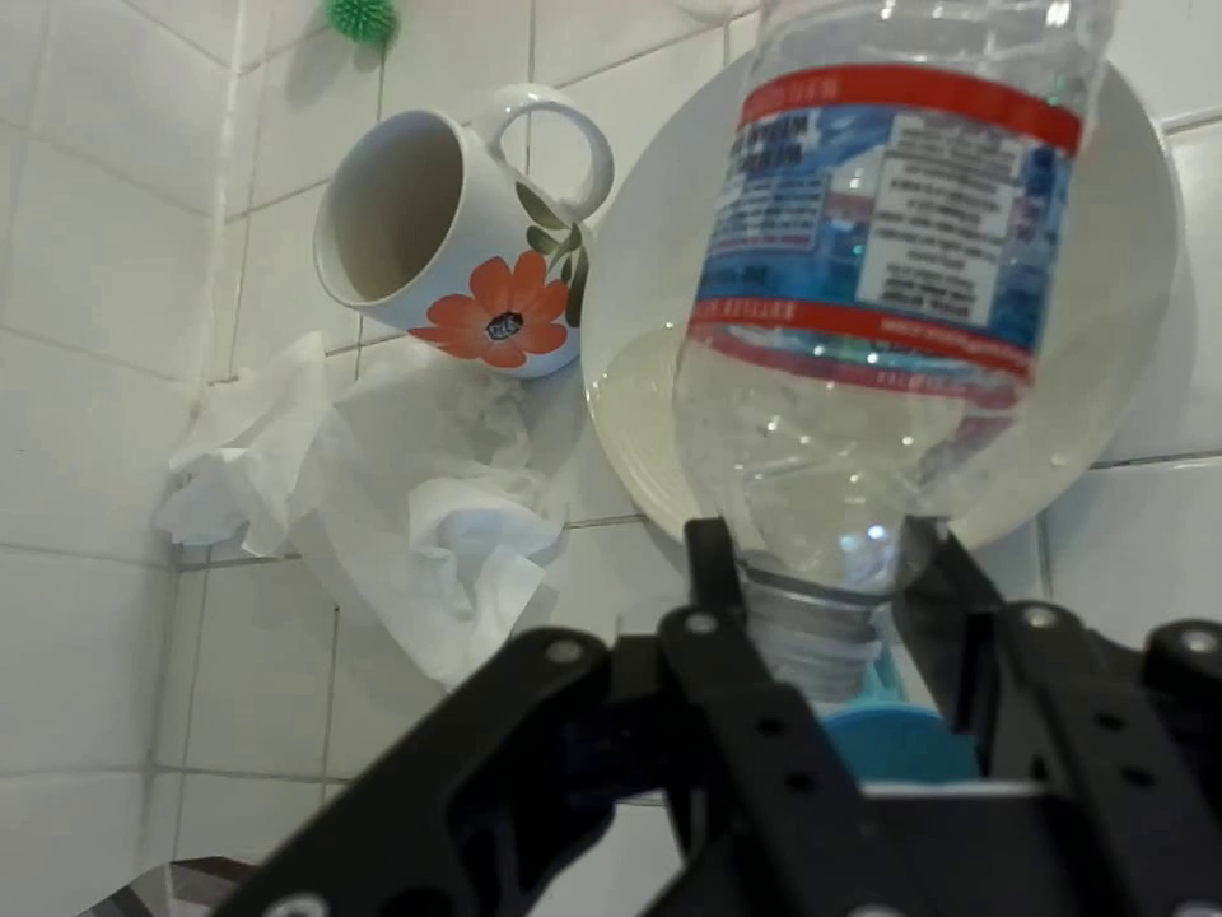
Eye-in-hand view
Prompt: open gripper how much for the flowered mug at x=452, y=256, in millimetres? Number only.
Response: 107

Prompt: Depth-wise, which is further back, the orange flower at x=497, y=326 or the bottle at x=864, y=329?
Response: orange flower

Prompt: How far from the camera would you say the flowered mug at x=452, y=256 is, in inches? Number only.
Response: 13.3

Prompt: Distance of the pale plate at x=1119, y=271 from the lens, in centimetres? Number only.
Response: 28.4

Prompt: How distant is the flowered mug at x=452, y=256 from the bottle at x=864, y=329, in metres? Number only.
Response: 0.234

